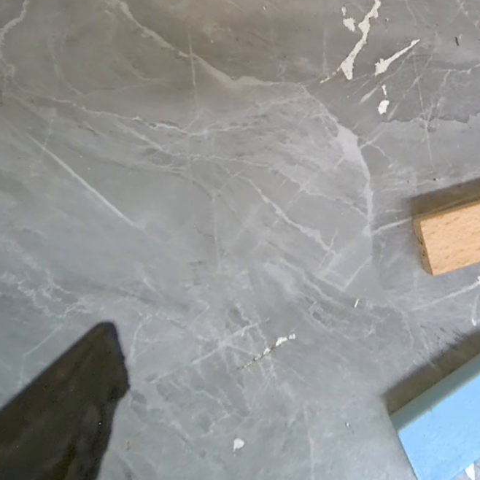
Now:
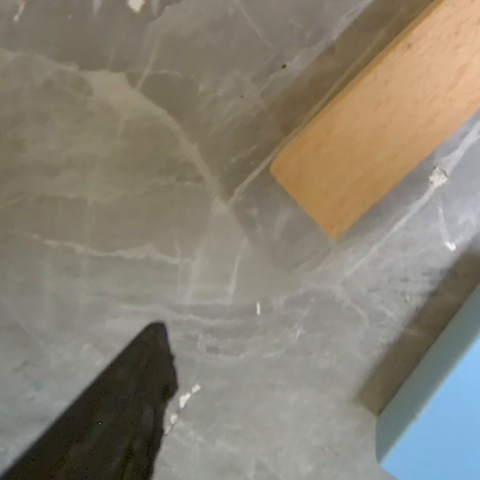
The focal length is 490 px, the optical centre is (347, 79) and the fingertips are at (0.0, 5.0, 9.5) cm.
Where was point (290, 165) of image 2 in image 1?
[429, 225]
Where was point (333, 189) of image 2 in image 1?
[445, 248]
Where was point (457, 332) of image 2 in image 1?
[464, 372]
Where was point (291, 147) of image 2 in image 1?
[430, 217]
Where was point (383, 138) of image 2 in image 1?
[478, 236]
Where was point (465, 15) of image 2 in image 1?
out of view
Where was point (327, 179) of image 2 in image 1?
[444, 241]
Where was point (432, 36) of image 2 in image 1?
out of view
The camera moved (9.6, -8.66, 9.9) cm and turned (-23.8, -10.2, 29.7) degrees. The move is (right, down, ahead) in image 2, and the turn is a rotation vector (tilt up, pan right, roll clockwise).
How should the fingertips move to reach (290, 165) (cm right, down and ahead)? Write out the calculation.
Same point in image 1: (429, 225)
Lens distortion: small
With the camera's turn undone = (429, 225) rotated by (23.8, 10.2, -29.7) degrees = (530, -58)
Shift in x = 530 − 290 = 240 px
Pixels from centre = 530 − 347 = 183 px
Depth = (focal length × move right − pixels from centre × move ahead) / shift = (490 × 9.6 − 183 × 9.9) / 240 = (4704 − 1811.7) / 240 = 2892.3 / 240 = 12.1 cm
Right of the camera = (x − centre x) × depth / focal length = (290 − 347) × 12.1 / 490 = -1.4 cm
Down from the camera = (y − centre y) × depth / focal length = (165 − 79) × 12.1 / 490 = 2.1 cm
Offset = (right, down, depth) − fingertips = (-1.4, 2.1, 12.1) − (0.0, 5.0, 9.5) = (-1.4, -2.9, 2.6) cm
Between the fingers? no
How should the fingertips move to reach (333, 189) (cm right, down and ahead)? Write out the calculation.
Same point in image 1: (445, 248)
Lens distortion: small
With the camera's turn undone = (445, 248) rotated by (23.8, 10.2, -29.7) degrees = (555, -45)
Shift in y = -45 − 189 = -234 px
Pixels from centre = -45 − 79 = -124 px
Depth = (focal length × move down − pixels from centre × move ahead) / shift = (490 × (-8.66) − (-124) × 9.9) / (-234) = (-4243.4 − (-1227.6)) / (-234) = -3015.8 / (-234) = 12.9 cm
Right of the camera ≈ -0.4 cm
Down from the camera ≈ 2.7 cm
Offset = (right, down, depth) − fingertips = (-0.4, 2.7, 12.9) − (0.0, 5.0, 9.5) = (-0.4, -2.3, 3.4) cm
Between the fingers? no
